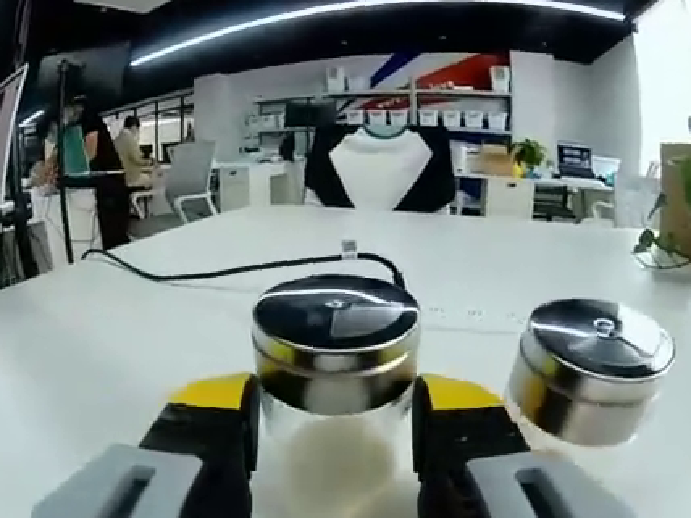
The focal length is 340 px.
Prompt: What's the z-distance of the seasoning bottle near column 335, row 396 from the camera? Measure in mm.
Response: Approx. 90 millimetres.

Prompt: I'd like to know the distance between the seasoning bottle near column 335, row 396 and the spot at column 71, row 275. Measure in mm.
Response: Approx. 533 millimetres.

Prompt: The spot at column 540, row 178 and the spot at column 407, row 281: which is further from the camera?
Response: The spot at column 540, row 178.

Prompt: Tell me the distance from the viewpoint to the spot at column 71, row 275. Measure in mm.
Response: Approx. 410 millimetres.

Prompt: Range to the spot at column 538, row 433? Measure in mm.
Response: Approx. 78 millimetres.

